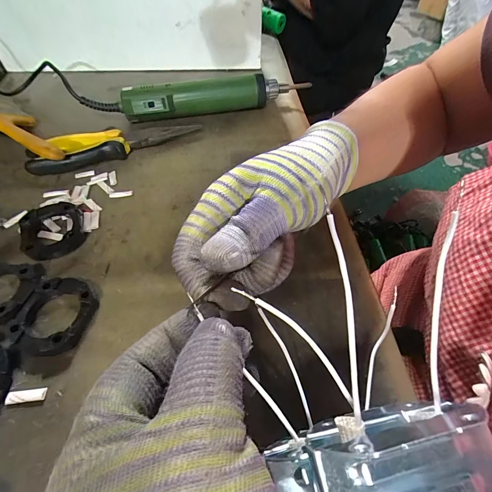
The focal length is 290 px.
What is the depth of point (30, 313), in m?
0.21
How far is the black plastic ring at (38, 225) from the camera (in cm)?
26.6
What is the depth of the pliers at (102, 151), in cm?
33.8
